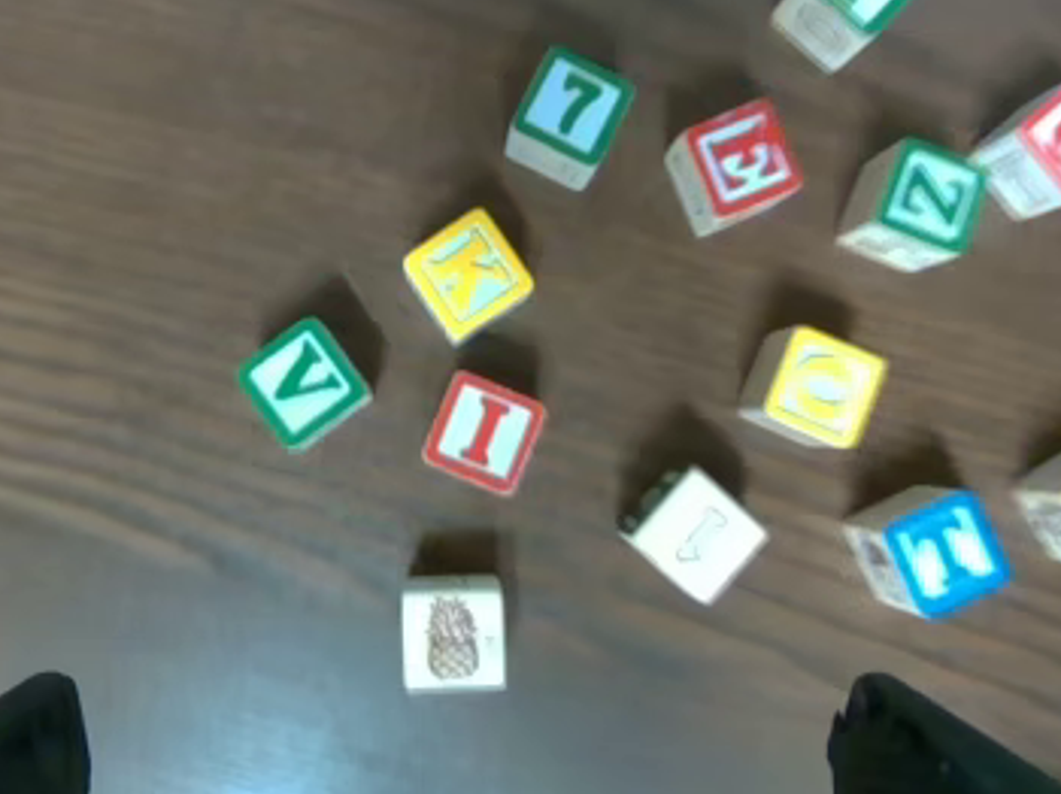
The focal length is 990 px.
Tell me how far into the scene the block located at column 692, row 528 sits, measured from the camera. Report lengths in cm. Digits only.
29.8
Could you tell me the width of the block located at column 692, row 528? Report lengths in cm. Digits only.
3.5
